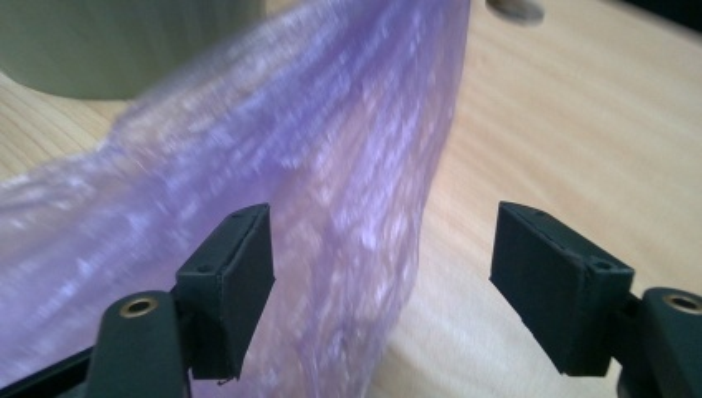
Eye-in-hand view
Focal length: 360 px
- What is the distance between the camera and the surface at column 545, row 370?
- around 5.4 inches
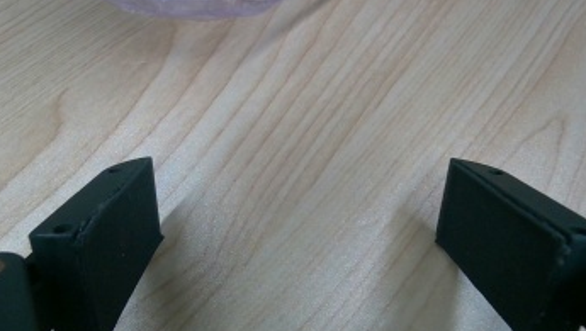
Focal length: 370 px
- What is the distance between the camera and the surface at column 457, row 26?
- around 5.7 inches
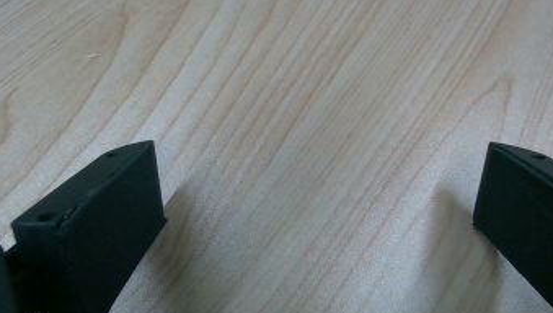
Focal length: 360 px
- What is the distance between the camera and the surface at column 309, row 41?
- around 5.0 inches
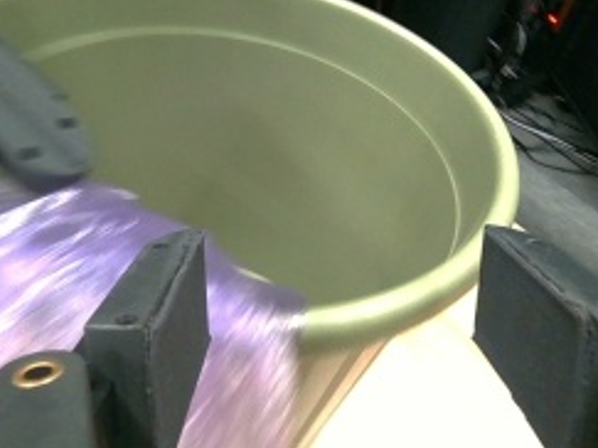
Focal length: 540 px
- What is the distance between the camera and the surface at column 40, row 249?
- around 5.0 inches
